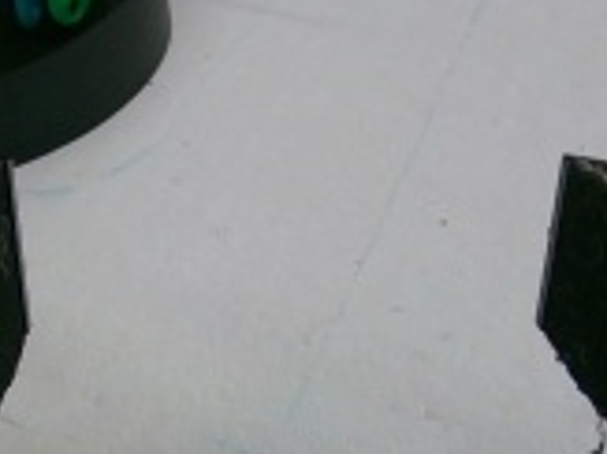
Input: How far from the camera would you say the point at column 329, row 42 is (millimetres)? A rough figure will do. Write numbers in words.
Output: two hundred seventy-three millimetres
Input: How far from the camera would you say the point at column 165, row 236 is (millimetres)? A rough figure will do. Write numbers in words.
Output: two hundred seven millimetres
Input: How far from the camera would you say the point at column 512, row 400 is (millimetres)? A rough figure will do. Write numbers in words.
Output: one hundred seventy millimetres
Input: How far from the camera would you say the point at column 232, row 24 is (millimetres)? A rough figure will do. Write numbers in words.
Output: two hundred eighty-three millimetres
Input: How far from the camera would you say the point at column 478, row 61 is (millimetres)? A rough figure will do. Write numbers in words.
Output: two hundred sixty-one millimetres
